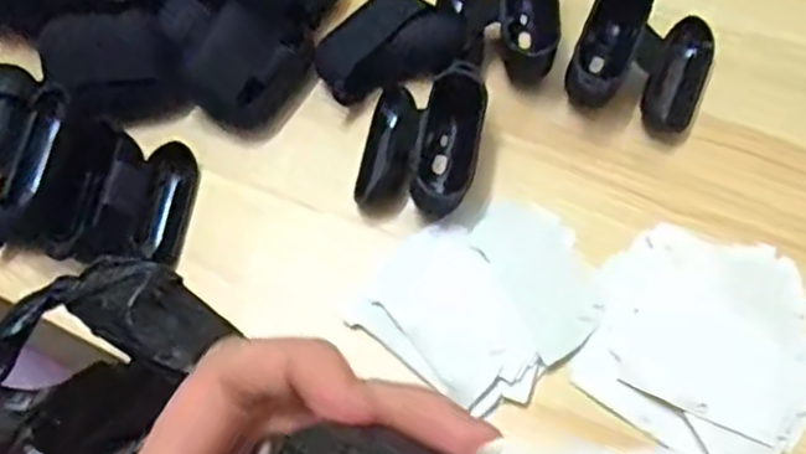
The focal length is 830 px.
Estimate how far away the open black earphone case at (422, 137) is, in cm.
38.9
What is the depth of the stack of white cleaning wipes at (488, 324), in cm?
37.0
